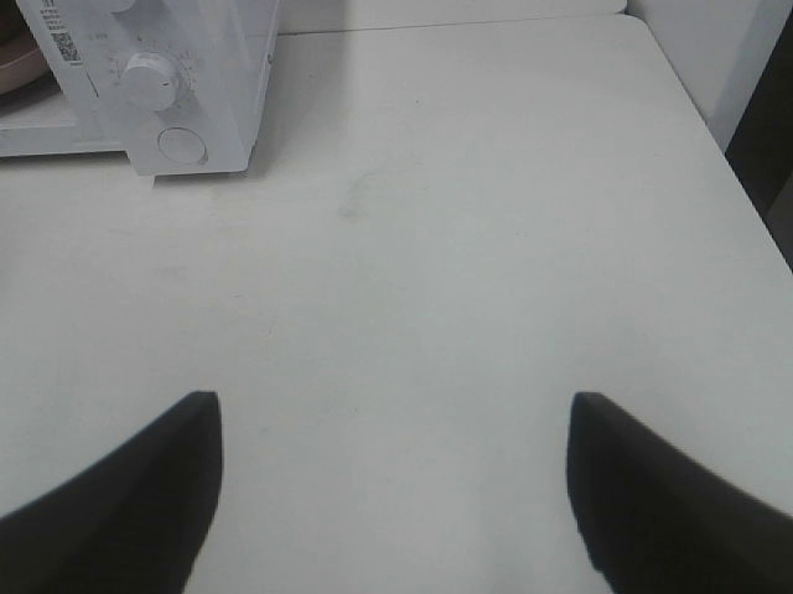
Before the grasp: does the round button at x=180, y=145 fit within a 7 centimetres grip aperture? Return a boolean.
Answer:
true
